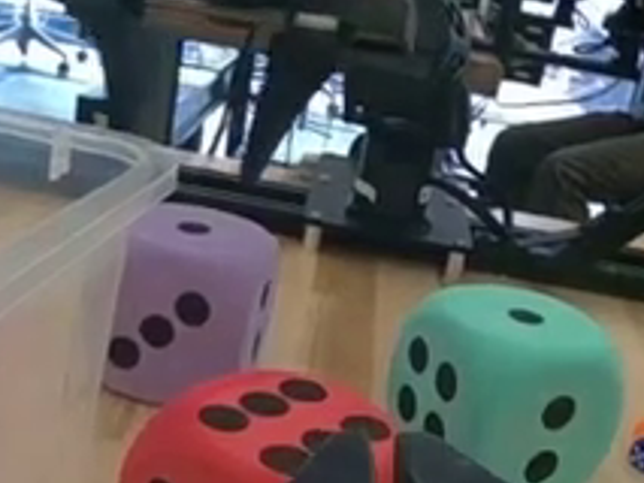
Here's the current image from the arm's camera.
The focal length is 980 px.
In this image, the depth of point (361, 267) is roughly 0.710 m.
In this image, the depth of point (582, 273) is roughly 0.750 m.
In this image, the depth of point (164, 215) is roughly 0.486 m.
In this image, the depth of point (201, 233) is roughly 0.473 m.
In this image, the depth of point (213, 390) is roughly 0.329 m.
